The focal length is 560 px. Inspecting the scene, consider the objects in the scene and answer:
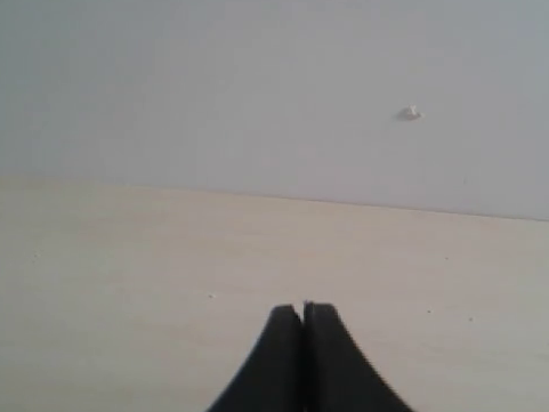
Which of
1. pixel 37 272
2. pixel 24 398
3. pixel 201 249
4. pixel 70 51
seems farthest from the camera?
pixel 70 51

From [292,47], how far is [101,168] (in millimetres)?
293

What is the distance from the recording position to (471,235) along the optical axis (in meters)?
0.679

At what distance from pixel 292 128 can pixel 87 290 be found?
30.9 centimetres

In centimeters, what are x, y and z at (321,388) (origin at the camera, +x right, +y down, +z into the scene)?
(0.7, 2.7, 8.4)

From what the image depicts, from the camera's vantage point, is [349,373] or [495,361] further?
[495,361]

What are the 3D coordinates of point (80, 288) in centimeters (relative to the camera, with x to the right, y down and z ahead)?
(-17.7, 7.5, 52.6)

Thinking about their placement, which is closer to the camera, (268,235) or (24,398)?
(24,398)

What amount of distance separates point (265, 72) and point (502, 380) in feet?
1.351

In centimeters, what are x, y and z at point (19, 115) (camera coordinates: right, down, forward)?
(-31.1, -11.1, 70.4)

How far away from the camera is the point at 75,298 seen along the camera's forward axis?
0.511 m

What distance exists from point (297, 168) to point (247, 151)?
0.222 ft

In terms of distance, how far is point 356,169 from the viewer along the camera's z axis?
28.11 inches

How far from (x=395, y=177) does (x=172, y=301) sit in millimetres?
342

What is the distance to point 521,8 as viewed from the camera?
60.7 centimetres

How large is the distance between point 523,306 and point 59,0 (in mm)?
587

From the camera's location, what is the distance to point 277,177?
726 millimetres

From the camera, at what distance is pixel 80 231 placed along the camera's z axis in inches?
24.58

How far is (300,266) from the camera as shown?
586 mm

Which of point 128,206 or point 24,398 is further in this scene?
point 128,206

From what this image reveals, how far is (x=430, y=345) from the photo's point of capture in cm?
48.2

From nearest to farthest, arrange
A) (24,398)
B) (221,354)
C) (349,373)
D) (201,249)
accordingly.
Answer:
(349,373) < (24,398) < (221,354) < (201,249)

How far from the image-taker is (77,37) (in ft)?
2.140
